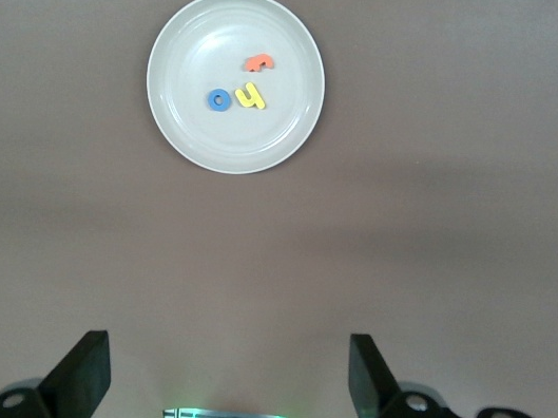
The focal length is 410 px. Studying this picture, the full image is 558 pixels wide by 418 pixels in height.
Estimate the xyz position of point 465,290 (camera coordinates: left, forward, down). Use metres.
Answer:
(-0.255, 0.574, 0.112)

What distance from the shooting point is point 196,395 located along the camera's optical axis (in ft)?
2.049

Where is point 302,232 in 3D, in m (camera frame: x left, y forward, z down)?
(-0.030, 0.537, 0.031)

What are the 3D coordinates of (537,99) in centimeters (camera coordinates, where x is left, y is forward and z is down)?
(-30.5, 48.9, -12.9)

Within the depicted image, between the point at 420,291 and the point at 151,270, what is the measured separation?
369 mm

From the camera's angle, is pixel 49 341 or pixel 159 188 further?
pixel 49 341

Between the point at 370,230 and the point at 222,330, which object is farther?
the point at 222,330

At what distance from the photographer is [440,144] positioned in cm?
50.3

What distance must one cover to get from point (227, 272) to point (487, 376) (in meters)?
0.417

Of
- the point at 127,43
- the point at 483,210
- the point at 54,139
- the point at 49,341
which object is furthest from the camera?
the point at 49,341

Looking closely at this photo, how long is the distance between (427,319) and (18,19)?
642 mm

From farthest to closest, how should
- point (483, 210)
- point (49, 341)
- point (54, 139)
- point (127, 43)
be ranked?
point (49, 341), point (483, 210), point (54, 139), point (127, 43)

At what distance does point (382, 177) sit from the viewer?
1.691 ft

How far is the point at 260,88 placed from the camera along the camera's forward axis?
0.468 meters

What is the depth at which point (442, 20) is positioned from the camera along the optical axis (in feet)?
1.491

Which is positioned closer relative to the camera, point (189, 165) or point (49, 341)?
point (189, 165)

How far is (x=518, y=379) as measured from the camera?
24.60 inches

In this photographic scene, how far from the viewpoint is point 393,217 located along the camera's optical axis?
53.4 centimetres

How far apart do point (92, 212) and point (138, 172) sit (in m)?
0.086

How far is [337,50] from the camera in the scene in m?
0.461

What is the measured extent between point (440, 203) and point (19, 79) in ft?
1.761

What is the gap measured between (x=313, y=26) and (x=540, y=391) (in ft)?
2.021

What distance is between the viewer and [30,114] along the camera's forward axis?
1.555 feet
